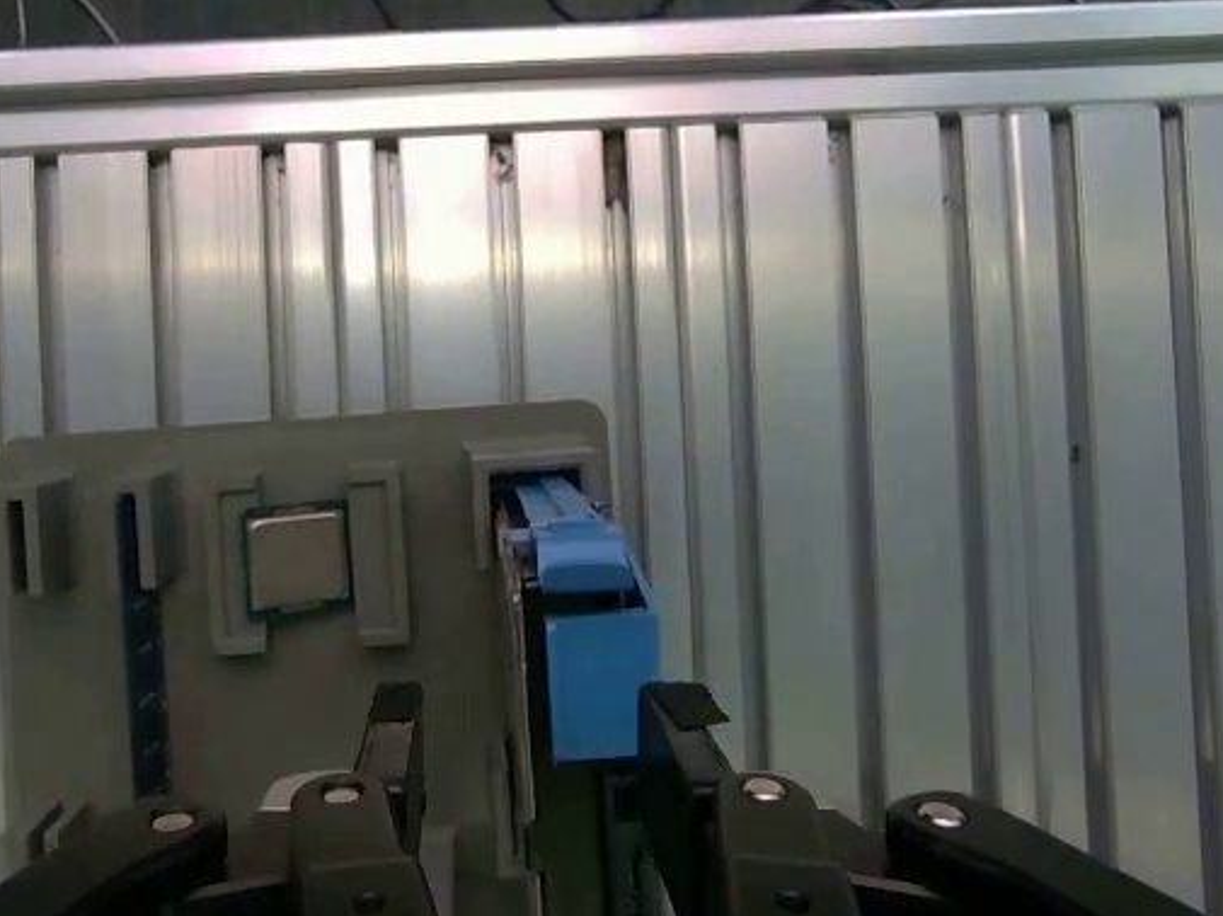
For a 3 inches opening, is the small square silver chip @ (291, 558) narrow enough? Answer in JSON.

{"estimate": true}

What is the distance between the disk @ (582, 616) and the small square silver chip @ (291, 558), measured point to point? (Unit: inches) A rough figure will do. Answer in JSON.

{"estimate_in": 6}

